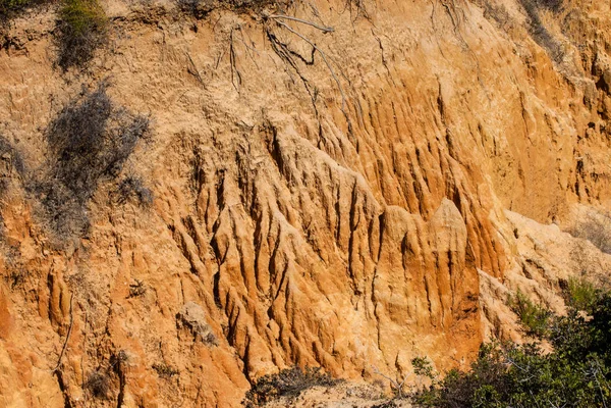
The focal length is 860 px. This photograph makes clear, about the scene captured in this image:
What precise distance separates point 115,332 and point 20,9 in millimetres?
7225

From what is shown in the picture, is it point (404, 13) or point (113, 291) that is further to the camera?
point (404, 13)

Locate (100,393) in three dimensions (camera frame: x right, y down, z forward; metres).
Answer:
(-3.73, 3.43, 15.63)

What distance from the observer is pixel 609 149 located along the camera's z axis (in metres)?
23.2

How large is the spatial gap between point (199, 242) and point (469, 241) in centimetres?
557

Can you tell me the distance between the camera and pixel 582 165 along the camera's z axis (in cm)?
2236

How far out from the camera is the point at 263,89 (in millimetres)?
18062

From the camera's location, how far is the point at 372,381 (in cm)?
1622

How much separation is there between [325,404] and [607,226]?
32.8ft

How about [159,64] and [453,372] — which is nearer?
[453,372]

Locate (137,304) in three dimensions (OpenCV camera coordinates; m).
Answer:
(-3.15, 1.89, 16.17)

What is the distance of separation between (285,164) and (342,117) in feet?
5.97

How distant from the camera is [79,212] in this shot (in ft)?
54.6

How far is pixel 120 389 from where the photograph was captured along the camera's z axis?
15.6 meters

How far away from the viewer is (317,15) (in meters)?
19.0

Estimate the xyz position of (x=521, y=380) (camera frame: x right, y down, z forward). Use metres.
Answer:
(3.49, 2.85, 13.85)

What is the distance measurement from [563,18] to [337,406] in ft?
46.6

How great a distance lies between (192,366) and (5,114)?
6.41 meters

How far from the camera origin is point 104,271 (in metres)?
16.3

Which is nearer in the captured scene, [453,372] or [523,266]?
[453,372]

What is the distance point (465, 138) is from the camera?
18938 mm
